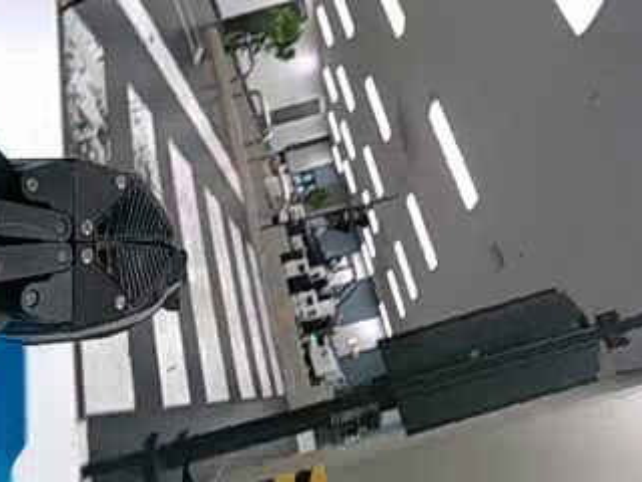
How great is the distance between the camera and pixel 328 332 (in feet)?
31.468

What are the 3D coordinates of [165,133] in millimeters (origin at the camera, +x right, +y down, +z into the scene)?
(-1358, -937, 3750)

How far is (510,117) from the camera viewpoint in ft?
11.049

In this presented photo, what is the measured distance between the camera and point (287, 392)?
21.489ft

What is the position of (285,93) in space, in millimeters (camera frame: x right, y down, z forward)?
(-663, -2758, 8102)

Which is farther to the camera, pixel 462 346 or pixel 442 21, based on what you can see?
pixel 442 21

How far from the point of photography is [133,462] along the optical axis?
4.701 feet

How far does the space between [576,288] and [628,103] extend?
1395 millimetres

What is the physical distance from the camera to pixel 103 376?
1.867m

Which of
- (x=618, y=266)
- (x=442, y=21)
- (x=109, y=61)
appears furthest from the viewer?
(x=442, y=21)

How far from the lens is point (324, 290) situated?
9.380 m

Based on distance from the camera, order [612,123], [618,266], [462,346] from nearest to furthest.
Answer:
[462,346] < [612,123] < [618,266]

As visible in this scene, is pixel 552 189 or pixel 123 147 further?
pixel 552 189

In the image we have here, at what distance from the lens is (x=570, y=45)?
2498 millimetres

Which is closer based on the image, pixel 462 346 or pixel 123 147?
pixel 462 346

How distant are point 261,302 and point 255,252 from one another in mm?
979

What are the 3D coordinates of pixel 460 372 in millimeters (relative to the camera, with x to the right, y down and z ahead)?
(460, 436, 1453)

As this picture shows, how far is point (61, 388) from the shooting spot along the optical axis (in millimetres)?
449

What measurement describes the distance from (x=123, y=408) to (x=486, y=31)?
350.6 centimetres

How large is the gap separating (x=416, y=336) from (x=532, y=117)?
2223mm

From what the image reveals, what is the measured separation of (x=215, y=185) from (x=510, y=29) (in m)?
3.540

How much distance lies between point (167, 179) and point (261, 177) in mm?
4651

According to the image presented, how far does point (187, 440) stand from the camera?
1.451 m
